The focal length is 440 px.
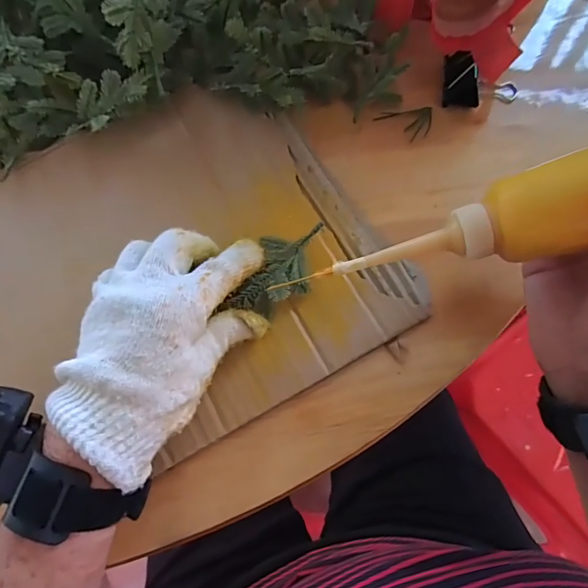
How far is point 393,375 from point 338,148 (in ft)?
0.595

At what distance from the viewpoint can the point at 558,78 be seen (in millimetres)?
432

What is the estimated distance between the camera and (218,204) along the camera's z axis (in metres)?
0.325

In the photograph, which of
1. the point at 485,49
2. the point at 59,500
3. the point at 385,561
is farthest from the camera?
the point at 485,49

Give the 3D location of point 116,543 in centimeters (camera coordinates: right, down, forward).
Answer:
(-10.2, 14.4, 25.5)

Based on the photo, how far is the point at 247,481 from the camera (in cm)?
27.2

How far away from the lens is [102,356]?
0.729 ft

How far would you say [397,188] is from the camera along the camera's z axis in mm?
337

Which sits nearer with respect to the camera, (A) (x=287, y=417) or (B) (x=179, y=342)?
(B) (x=179, y=342)

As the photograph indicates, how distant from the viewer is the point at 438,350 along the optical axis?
29.8 centimetres

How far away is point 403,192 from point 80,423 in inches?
10.35

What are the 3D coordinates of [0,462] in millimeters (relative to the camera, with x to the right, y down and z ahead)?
(-150, 86, 226)

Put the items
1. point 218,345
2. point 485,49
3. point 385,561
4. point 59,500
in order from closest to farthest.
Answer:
1. point 59,500
2. point 218,345
3. point 385,561
4. point 485,49

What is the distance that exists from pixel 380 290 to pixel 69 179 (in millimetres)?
242

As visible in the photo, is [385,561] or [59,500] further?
[385,561]

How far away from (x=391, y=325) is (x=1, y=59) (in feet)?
1.130

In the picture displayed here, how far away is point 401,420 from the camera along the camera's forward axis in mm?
282

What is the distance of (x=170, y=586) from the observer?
425 millimetres

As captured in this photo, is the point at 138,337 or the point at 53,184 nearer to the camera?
the point at 138,337

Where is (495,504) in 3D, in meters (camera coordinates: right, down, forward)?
(0.197, 0.205, 0.433)

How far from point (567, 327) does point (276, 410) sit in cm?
17.7

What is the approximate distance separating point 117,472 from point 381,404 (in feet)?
0.521

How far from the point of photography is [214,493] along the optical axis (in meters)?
0.270
